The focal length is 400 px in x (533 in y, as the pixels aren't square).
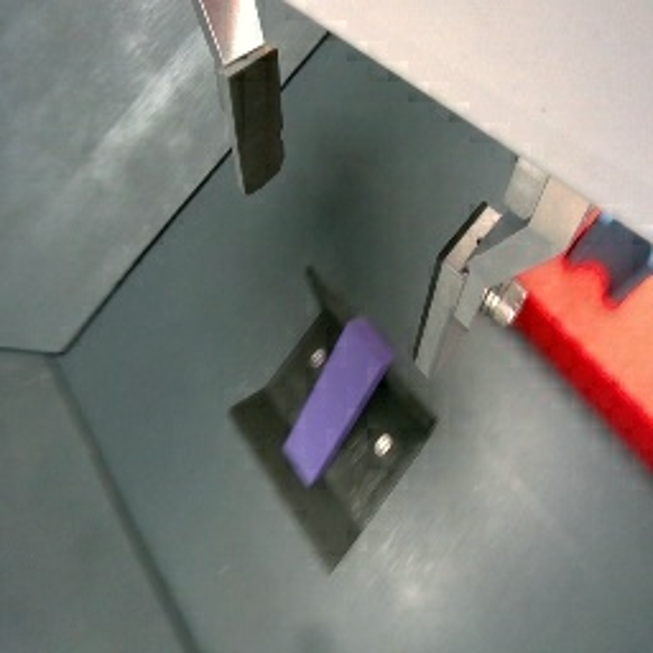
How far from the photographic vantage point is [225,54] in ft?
0.45

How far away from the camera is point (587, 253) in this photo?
0.26m

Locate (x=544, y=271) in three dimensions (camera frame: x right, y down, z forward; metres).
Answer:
(0.158, -0.029, 0.278)

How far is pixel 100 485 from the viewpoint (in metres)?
0.35

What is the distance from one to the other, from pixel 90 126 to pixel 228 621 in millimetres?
350

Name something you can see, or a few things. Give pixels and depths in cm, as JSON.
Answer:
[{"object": "fixture", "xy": [276, 424], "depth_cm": 32.8}]

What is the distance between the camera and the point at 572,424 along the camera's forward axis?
29.8 cm

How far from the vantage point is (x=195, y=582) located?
329 mm

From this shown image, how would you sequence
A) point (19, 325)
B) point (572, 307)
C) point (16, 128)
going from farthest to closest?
point (19, 325) → point (16, 128) → point (572, 307)

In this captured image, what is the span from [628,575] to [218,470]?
0.31m

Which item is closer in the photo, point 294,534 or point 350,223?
point 294,534

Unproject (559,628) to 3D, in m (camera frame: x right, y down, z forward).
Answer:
(0.167, 0.157, 0.273)

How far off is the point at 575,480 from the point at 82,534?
387 millimetres

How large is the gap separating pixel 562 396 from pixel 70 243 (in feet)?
1.46

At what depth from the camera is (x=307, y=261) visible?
37.1 centimetres

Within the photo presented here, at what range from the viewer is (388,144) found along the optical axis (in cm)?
38.1

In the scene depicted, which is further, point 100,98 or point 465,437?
point 100,98

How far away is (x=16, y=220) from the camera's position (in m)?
0.36
